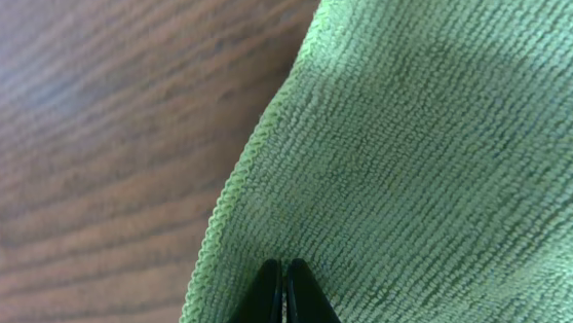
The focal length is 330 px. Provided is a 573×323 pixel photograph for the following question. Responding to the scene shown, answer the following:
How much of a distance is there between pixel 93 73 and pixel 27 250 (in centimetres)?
7.9

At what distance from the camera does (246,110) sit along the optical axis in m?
0.097

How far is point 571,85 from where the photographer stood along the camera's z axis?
0.070 metres

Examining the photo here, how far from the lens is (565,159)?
0.074 m

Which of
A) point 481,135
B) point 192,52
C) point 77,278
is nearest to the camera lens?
point 481,135

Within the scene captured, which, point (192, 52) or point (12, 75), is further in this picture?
point (12, 75)

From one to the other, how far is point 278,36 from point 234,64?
0.050 ft

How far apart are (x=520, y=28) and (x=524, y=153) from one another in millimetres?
27

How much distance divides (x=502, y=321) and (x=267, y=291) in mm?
58

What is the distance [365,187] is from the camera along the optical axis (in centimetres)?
8.5

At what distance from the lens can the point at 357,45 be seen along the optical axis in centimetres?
8.1

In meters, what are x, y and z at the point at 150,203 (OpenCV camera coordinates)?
(-0.046, 0.014, 0.111)

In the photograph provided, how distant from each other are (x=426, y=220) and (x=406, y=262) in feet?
0.039

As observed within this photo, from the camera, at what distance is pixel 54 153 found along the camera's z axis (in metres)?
0.125

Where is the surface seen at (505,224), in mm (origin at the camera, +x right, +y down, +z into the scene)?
(52, 15, 79)

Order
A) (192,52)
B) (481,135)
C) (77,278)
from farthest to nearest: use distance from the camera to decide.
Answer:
1. (77,278)
2. (192,52)
3. (481,135)

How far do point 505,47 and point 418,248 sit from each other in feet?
0.165

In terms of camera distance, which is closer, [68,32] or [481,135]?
[481,135]

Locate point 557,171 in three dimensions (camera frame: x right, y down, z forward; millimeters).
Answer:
(61, 2, 75)

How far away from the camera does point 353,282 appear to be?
0.088m

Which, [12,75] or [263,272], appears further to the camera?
[12,75]

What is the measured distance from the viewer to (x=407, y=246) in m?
0.085

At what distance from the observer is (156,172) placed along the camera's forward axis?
0.359ft
